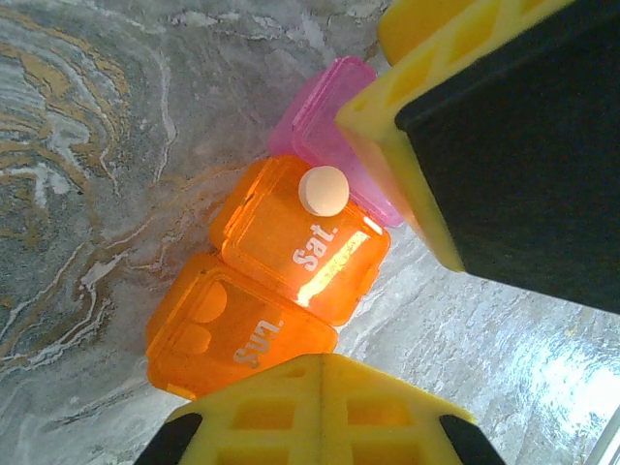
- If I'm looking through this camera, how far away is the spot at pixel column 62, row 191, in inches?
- Roughly 3.3 inches from the viewpoint.
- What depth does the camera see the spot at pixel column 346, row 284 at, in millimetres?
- It's about 95 millimetres away.
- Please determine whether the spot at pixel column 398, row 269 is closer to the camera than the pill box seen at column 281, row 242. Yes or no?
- No.
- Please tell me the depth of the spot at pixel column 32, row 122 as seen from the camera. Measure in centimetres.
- Roughly 8.1 centimetres.
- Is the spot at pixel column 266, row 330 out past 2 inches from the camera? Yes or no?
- Yes.
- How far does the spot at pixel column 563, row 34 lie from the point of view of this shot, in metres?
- The spot at pixel column 563, row 34 sits about 0.035 metres away.
